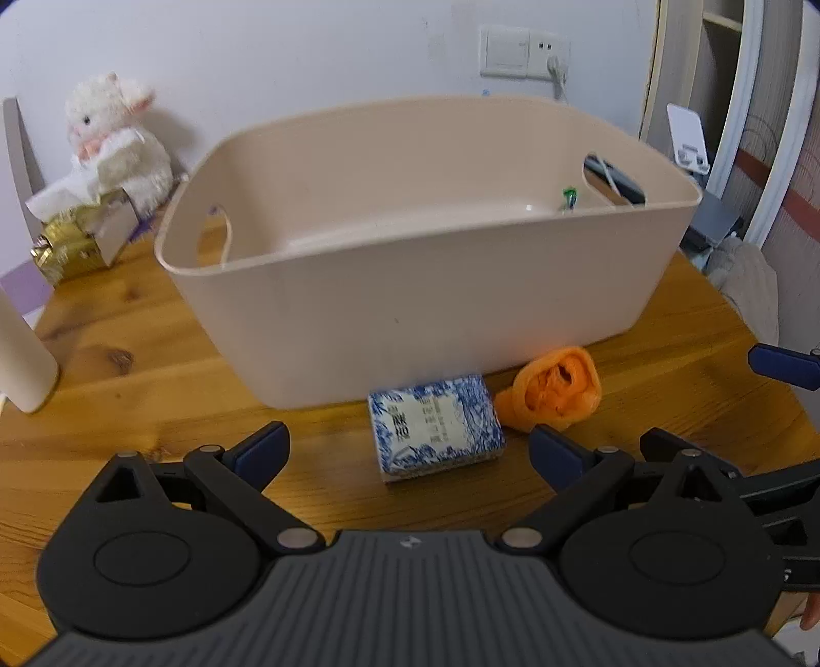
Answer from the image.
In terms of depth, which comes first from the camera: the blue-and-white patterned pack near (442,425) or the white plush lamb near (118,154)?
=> The blue-and-white patterned pack
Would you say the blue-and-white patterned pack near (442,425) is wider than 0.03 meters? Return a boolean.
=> True
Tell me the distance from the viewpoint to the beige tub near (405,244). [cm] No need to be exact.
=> About 13 centimeters
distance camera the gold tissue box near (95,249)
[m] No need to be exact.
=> About 0.32 meters
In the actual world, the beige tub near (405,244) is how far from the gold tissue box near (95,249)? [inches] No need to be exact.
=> About 16 inches
